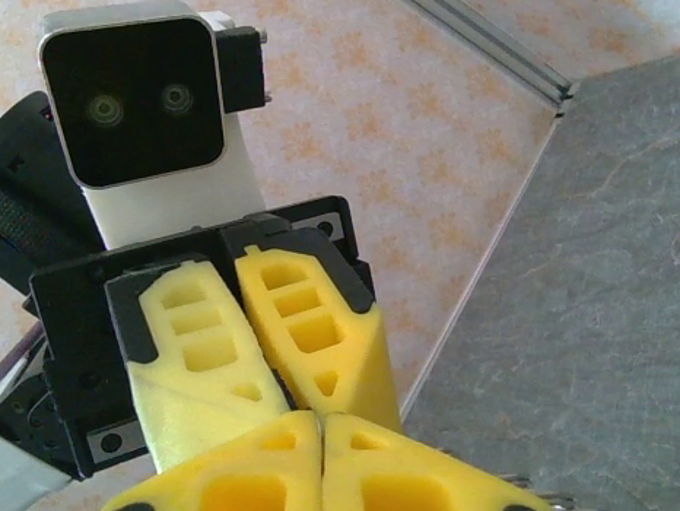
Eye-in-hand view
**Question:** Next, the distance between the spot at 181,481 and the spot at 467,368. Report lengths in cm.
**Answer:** 63.6 centimetres

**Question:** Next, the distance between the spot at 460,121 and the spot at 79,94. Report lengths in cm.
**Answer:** 73.1 centimetres

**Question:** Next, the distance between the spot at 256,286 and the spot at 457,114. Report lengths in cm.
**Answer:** 73.0 centimetres

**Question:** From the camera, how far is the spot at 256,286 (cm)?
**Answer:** 13.4 centimetres

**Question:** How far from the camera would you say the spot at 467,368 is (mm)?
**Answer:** 675 millimetres

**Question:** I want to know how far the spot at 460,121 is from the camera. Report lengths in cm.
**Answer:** 81.1 centimetres

